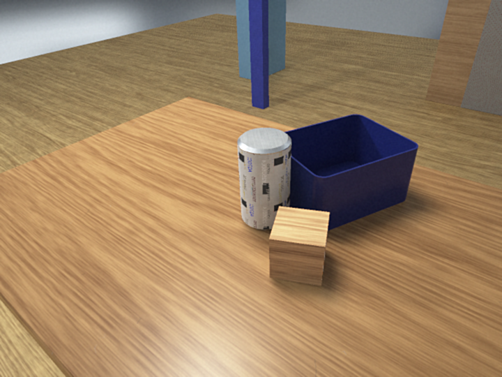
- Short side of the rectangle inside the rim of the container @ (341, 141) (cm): 12.8
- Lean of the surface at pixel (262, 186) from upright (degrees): 0
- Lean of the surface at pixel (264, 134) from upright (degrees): 90
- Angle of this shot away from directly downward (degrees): 56
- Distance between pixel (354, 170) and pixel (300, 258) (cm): 13.5
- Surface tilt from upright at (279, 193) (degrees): 0
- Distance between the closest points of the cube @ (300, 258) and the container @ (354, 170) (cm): 3.0
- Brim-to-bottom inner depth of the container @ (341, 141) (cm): 8.4
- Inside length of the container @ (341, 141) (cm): 16.2
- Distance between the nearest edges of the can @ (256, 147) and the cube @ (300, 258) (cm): 2.4
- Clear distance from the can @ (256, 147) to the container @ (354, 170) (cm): 0.4
